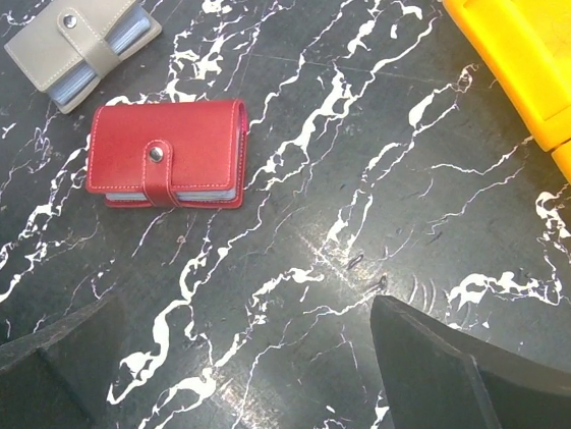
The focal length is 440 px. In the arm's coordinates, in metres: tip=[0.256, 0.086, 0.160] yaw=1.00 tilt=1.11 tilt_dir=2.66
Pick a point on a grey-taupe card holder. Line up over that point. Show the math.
Grey-taupe card holder: at (81, 36)
Going straight down, the gripper lands at: (287, 327)
Error right in the image ≈ -0.140 m
Error up in the image ≈ 0.211 m
Image right, in the arm's axes = (cos(yaw), sin(yaw)) = (cos(1.00), sin(1.00)) = (0.540, 0.841)
Image up, in the arm's axes = (-sin(yaw), cos(yaw)) = (-0.841, 0.540)
Move = error right * image right + error up * image up = -0.140 * (0.540, 0.841) + 0.211 * (-0.841, 0.540) = (-0.253, -0.004) m
Target = tip + move = (0.256, 0.086) + (-0.253, -0.004) = (0.003, 0.082) m
Length of the move = sqrt((-0.253)^2 + (-0.004)^2) = 0.253 m
Already lined up (within 0.02 m)? 0.253 >= 0.02, so no
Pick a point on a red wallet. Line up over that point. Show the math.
Red wallet: at (166, 147)
Going straight down, the gripper lands at: (287, 327)
Error right in the image ≈ -0.073 m
Error up in the image ≈ 0.117 m
Image right, in the arm's axes = (cos(yaw), sin(yaw)) = (cos(1.00), sin(1.00)) = (0.540, 0.841)
Image up, in the arm's axes = (-sin(yaw), cos(yaw)) = (-0.841, 0.540)
Move = error right * image right + error up * image up = -0.073 * (0.540, 0.841) + 0.117 * (-0.841, 0.540) = (-0.138, 0.002) m
Target = tip + move = (0.256, 0.086) + (-0.138, 0.002) = (0.118, 0.088) m
Length of the move = sqrt((-0.138)^2 + 0.002^2) = 0.138 m
Already lined up (within 0.02 m)? 0.138 >= 0.02, so no
